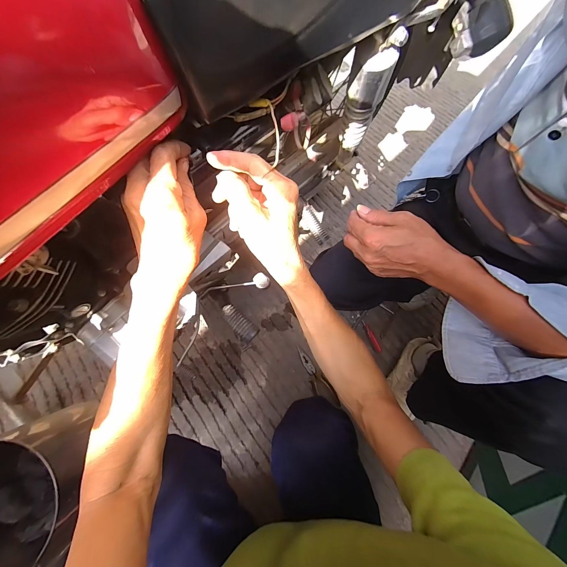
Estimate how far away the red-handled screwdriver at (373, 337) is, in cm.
74.7
